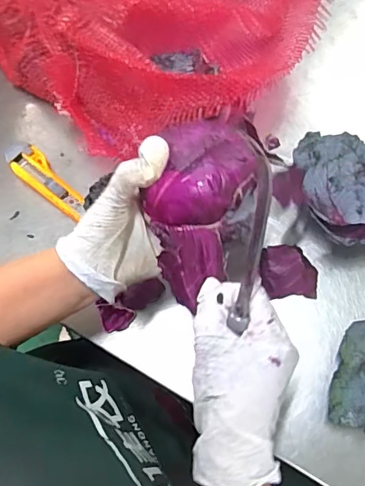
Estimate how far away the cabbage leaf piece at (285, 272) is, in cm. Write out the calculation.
Edges: (259, 272), (317, 272)
Real span ≈ 6.2 cm
Span in the image = 317 − 259 = 58 px
Focal length ≈ 460 px
Depth = focal length × real span / span in the image = 460 × 6.2 / 58 = 49.2 cm
